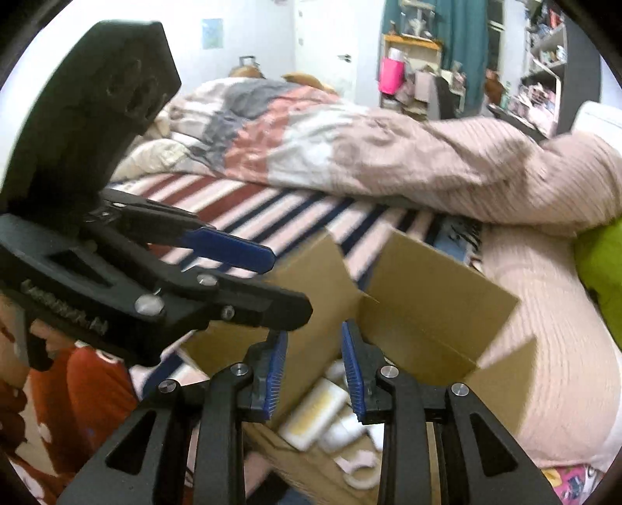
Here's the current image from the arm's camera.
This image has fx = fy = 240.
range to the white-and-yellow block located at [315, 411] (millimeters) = 213
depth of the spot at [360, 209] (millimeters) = 508
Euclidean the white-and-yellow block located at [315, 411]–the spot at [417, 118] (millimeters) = 2703
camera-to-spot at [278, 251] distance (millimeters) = 411
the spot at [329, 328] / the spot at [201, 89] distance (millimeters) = 906
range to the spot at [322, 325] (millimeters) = 200
